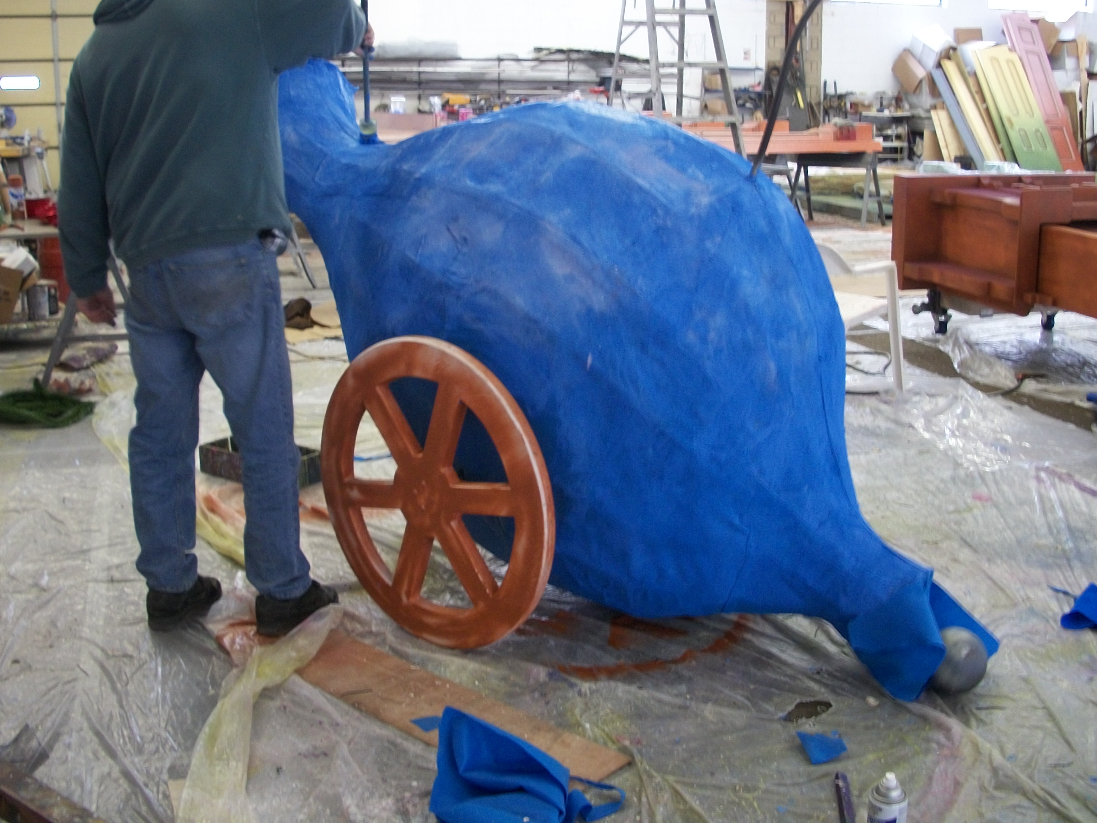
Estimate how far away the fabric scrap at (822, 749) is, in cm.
257.3
